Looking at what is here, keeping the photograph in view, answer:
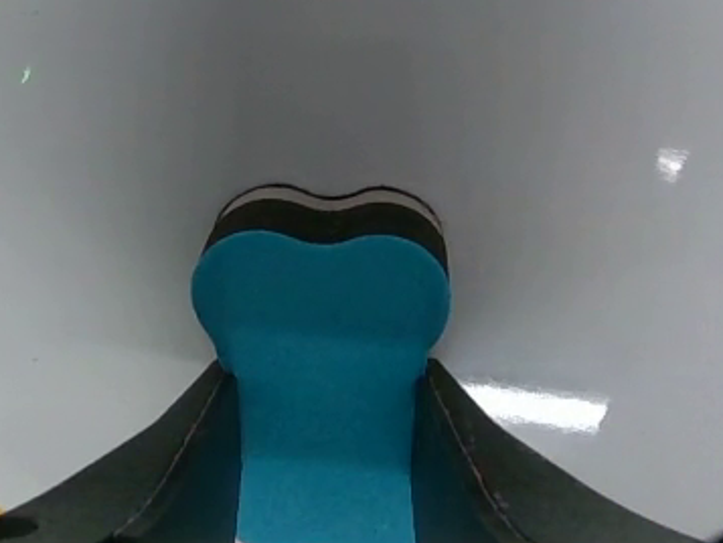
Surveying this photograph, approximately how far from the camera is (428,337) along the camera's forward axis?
131 millimetres

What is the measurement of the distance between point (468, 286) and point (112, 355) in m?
0.074

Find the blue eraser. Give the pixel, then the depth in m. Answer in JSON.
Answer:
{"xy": [320, 361], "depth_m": 0.133}

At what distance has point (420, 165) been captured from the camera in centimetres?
13.5

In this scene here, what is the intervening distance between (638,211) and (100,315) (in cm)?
10.3

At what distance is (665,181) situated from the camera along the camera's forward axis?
5.26 inches

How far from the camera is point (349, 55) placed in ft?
0.415

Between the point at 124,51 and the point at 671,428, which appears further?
the point at 671,428

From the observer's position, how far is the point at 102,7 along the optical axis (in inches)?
4.91

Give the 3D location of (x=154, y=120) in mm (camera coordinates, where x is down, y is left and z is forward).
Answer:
(-26, 35, 134)

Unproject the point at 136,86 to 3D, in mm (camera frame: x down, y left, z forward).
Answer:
(-31, 38, 131)

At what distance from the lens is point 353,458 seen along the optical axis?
5.62 inches

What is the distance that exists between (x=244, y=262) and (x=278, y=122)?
25 millimetres

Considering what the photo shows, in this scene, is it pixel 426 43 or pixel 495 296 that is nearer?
pixel 426 43

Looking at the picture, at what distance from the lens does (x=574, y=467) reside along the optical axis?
168mm

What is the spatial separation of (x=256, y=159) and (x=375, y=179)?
0.021 metres

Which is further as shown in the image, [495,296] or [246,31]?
[495,296]

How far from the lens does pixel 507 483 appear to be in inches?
3.51
